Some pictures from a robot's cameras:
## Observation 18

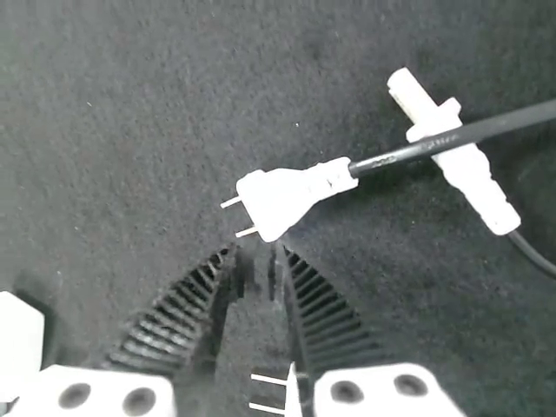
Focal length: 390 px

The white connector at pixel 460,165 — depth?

Roughly 11.9 centimetres.

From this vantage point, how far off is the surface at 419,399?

Roughly 7.3 centimetres.

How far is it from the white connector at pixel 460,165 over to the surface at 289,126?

Roughly 5.8 centimetres.

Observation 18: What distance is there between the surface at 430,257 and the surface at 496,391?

Roughly 5.0 centimetres.

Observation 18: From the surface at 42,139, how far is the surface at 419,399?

Roughly 18.8 centimetres.

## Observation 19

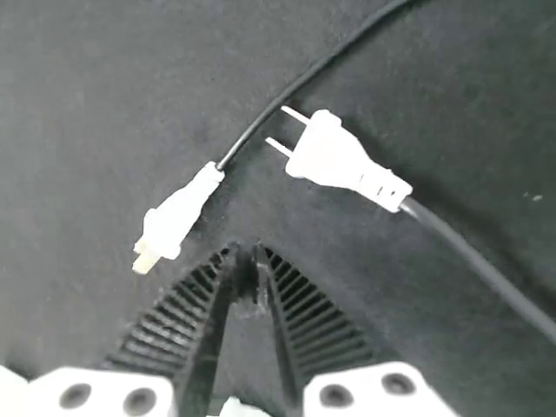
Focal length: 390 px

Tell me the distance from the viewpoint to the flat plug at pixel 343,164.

Roughly 12.6 centimetres.

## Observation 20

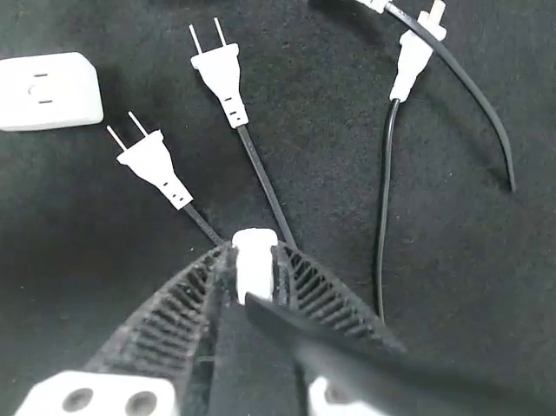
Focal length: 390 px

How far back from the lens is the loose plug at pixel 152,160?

Roughly 19.7 centimetres.

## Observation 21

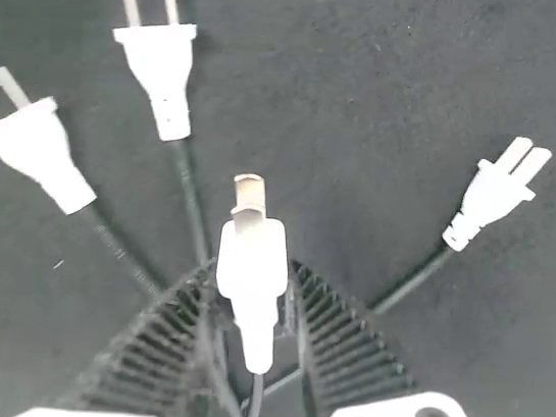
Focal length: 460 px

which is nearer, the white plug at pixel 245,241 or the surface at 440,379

The white plug at pixel 245,241.

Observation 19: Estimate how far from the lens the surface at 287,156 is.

Roughly 14.5 centimetres.

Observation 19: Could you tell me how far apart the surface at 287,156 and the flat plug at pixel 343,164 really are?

Roughly 2.7 centimetres.

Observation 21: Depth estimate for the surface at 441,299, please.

Roughly 21.5 centimetres.

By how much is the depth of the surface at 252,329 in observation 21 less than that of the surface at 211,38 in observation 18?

2.2 centimetres.

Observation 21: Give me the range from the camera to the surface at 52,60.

Roughly 16.3 centimetres.

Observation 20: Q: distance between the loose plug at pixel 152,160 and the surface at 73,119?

Roughly 3.9 centimetres.

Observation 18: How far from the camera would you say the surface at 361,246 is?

Roughly 13.9 centimetres.

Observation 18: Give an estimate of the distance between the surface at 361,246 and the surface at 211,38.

Roughly 9.3 centimetres.

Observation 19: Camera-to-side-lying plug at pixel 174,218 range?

Roughly 15.5 centimetres.

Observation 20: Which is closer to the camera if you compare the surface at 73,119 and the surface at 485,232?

The surface at 73,119.

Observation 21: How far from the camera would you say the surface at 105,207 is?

Roughly 18.1 centimetres.

